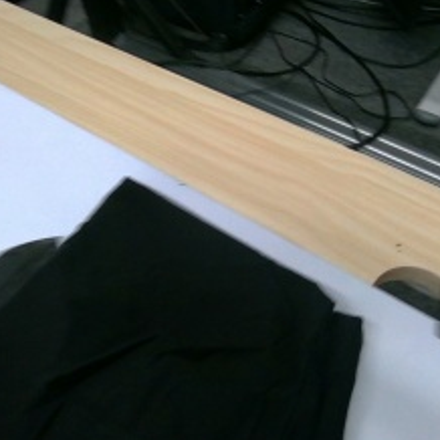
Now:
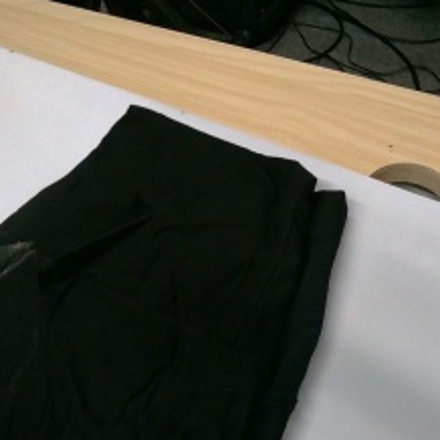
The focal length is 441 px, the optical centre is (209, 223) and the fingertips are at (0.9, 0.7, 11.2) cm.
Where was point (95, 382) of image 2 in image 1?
out of view
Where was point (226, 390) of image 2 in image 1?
out of view
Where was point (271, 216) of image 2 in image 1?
[286, 344]
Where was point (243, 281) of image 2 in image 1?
[256, 425]
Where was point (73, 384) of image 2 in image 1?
out of view
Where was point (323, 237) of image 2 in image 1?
[341, 371]
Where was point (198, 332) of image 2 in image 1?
out of view
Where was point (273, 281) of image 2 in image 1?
[289, 427]
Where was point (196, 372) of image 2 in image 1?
out of view
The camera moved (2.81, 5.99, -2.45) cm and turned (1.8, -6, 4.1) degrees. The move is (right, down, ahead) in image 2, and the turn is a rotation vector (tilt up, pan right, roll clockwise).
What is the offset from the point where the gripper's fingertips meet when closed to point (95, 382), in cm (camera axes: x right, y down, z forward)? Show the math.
Same point in image 1: out of view, so can't triangulate
Depth ≈ 19.2 cm
Right of the camera = (x − centre x) × depth ÷ focal length = (95 − 209) × 19.2 ÷ 441 = -5.0 cm
Down from the camera = (y − centre y) × depth ÷ focal length = (382 − 223) × 19.2 ÷ 441 = 6.9 cm
Offset = (right, down, depth) − fingertips = (-5.0, 6.9, 19.2) − (0.9, 0.7, 11.2) = (-5.9, 6.2, 8.0) cm
Between the fingers? no
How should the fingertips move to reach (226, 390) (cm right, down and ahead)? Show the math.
Same point in image 1: out of view, so can't triangulate
Depth ≈ 17.4 cm
Right of the camera = (x − centre x) × depth ÷ focal length = (226 − 209) × 17.4 ÷ 441 = 0.7 cm
Down from the camera = (y − centre y) × depth ÷ focal length = (390 − 223) × 17.4 ÷ 441 = 6.6 cm
Offset = (right, down, depth) − fingertips = (0.7, 6.6, 17.4) − (0.9, 0.7, 11.2) = (-0.2, 5.9, 6.2) cm
Between the fingers? no
